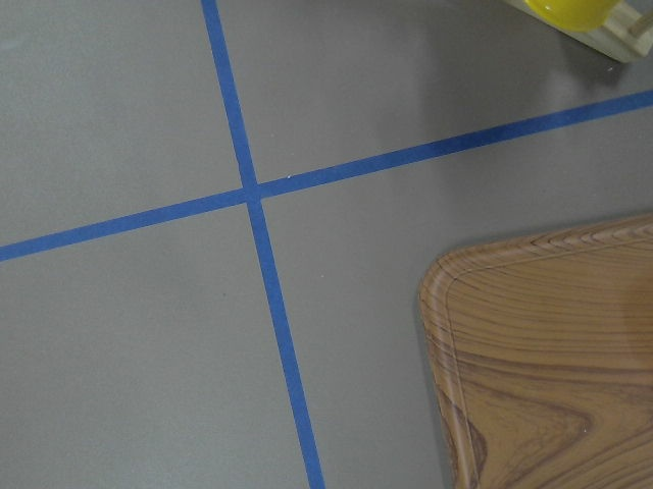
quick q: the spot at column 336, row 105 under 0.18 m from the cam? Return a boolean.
false
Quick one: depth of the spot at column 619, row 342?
0.282 m
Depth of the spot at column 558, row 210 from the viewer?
0.299 m
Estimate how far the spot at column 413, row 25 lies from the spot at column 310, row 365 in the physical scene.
0.230 m
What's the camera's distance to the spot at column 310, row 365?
0.311 m
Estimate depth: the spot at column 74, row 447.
0.325 m
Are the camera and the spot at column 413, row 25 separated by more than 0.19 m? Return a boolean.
true
